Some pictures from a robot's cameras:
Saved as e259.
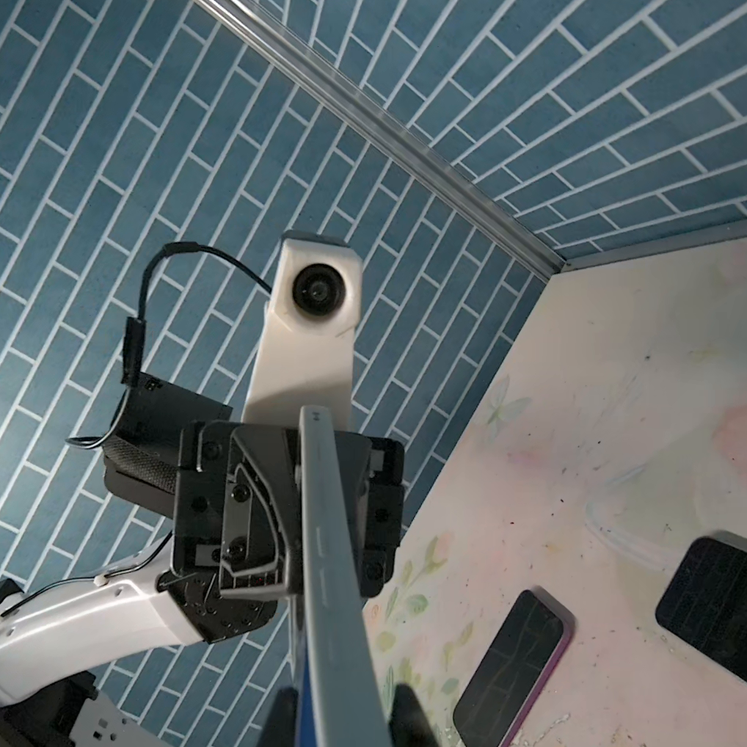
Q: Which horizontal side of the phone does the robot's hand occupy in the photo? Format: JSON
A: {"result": "left"}
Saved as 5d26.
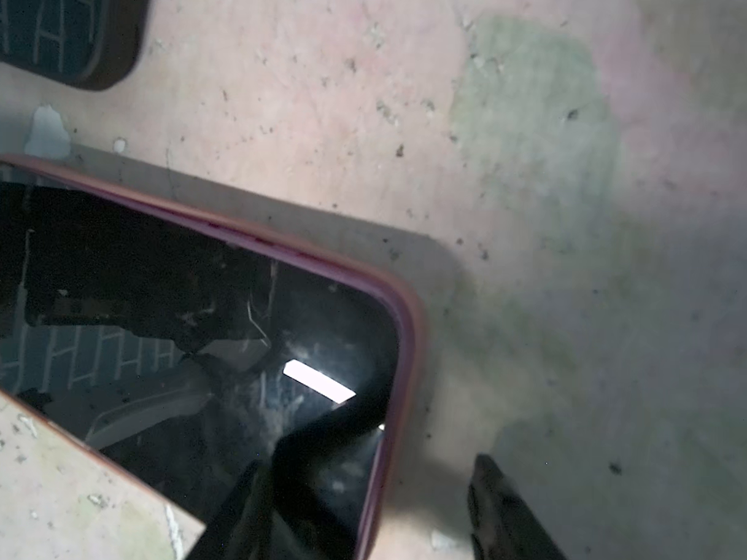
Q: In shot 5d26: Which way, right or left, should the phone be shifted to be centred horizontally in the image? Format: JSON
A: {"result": "right"}
